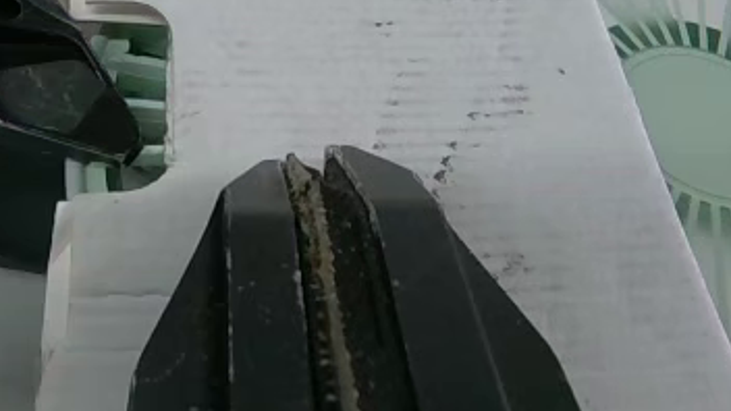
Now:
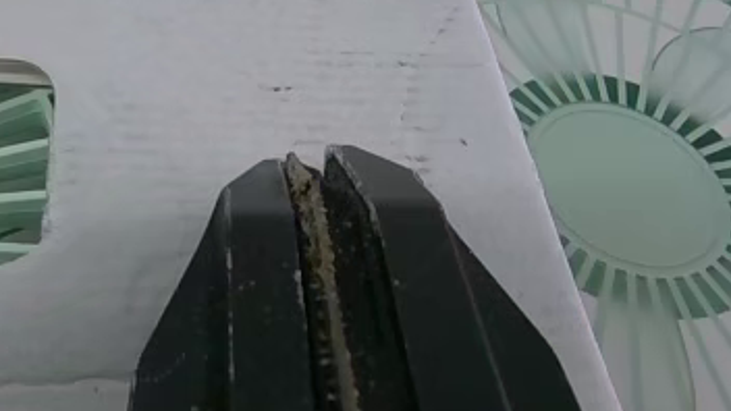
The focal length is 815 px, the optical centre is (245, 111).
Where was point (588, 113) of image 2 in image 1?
[671, 56]
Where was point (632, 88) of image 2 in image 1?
[713, 33]
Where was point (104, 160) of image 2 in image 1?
[224, 89]
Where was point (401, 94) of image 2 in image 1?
[496, 33]
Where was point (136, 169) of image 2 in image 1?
[253, 98]
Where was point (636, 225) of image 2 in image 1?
[721, 160]
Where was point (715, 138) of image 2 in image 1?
out of view
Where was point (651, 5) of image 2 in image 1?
out of view
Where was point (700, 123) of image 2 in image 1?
out of view
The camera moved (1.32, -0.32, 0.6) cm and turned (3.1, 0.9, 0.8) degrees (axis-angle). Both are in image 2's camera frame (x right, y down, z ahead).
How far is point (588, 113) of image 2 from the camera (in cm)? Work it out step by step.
In image 1: (671, 56)
Lens distortion: small
Corrected for the turn = (671, 56) rotated by (-3.1, -0.9, -0.8) degrees = (653, 95)
Parallax in x = 653 - 588 = 65 px
Pixels from centre = 653 - 245 = 408 px
Depth = (focal length · move right - pixels from centre · move ahead) / parallax = (815 · 1.32 - 408 · 0.6) / 65 = (1075.8 - 244.8) / 65 = 831 / 65 = 12.8 cm
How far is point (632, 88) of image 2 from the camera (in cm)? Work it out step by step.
In image 1: (713, 33)
Lens distortion: small
Corrected for the turn = (713, 33) rotated by (-3.1, -0.9, -0.8) degrees = (694, 71)
Parallax in x = 694 - 632 = 62 px
Pixels from centre = 694 - 245 = 449 px
Depth = (focal length · move right - pixels from centre · move ahead) / parallax = (815 · 1.32 - 449 · 0.6) / 62 = (1075.8 - 269.4) / 62 = 806.4 / 62 = 13.0 cm
